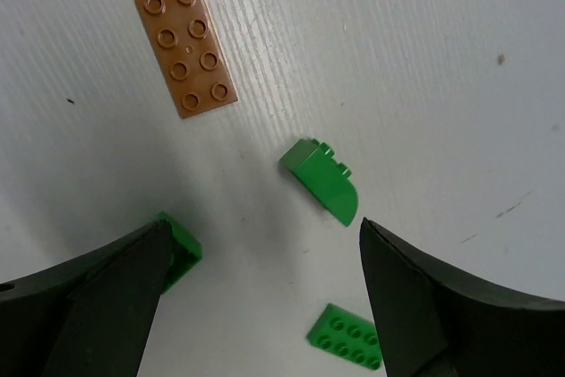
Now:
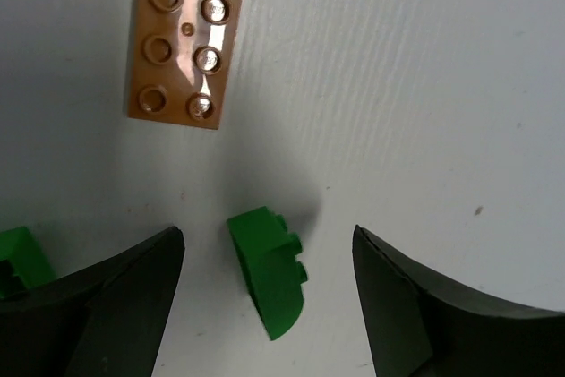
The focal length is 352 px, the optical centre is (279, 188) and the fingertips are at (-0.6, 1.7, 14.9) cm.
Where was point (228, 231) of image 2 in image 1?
[284, 167]
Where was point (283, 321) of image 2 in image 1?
[348, 208]
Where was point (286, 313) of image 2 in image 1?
[347, 202]
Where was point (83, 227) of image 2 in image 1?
[192, 200]
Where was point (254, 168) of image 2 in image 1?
[279, 115]
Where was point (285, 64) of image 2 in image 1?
[261, 36]
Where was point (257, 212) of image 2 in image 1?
[297, 145]
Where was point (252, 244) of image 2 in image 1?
[303, 168]
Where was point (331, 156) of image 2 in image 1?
[331, 80]
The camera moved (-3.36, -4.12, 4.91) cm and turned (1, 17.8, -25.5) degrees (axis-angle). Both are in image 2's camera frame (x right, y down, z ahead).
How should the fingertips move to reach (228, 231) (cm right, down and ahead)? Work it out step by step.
Match in image 1: (284, 167)
Lens distortion: small
With the camera's turn undone = (284, 167) rotated by (-1, -17.8, 25.5) degrees = (183, 152)
Shift in y = 152 − 231 = -79 px
Pixels from centre = 152 − 188 = -36 px
Depth = (focal length × move down − pixels from centre × move ahead) ÷ shift = (352 × (-4.12) − (-36) × 4.91) ÷ (-79) = (-1450.24 − (-176.76)) ÷ (-79) = -1273.48 ÷ (-79) = 16.1 cm
Right of the camera = (x − centre x) × depth ÷ focal length = (228 − 279) × 16.1 ÷ 352 = -2.3 cm
Down from the camera = (y − centre y) × depth ÷ focal length = (231 − 188) × 16.1 ÷ 352 = 2.0 cm
From the fingertips = (right, down, depth) − fingertips = (-2.3, 2.0, 16.1) − (-0.6, 1.7, 14.9) = (-1.7, 0.3, 1.2) cm
Would the fingertips close on that exact spot? maybe
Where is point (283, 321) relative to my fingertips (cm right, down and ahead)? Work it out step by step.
Match in image 1: (348, 208)
Lens distortion: small
With the camera's turn undone = (348, 208) rotated by (-1, -17.8, 25.5) degrees = (225, 217)
Shift in y = 217 − 321 = -104 px
Pixels from centre = 217 − 188 = 29 px
Depth = (focal length × move down − pixels from centre × move ahead) ÷ shift = (352 × (-4.12) − 29 × 4.91) ÷ (-104) = (-1450.24 − 142.39) ÷ (-104) = -1592.63 ÷ (-104) = 15.3 cm
Right of the camera = (x − centre x) × depth ÷ focal length = (283 − 279) × 15.3 ÷ 352 = 0.2 cm
Down from the camera = (y − centre y) × depth ÷ focal length = (321 − 188) × 15.3 ÷ 352 = 5.8 cm
From the fingertips = (right, down, depth) − fingertips = (0.2, 5.8, 15.3) − (-0.6, 1.7, 14.9) = (0.8, 4.1, 0.4) cm
Would the fingertips close on that exact spot? no
